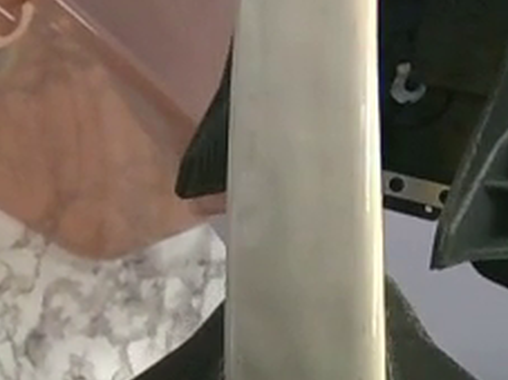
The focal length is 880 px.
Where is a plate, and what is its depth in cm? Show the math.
Location: (305, 81)
Edge pixels: (229, 193), (379, 193)
Apparent span = 379 − 229 = 150 px
Real span ≈ 1.4 cm
Distance from the camera = focal length × real span ÷ apparent span = 880 × 1.4 ÷ 150 = 8.2 cm
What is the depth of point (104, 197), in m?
0.552
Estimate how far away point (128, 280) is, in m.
0.648
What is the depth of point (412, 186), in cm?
33.7
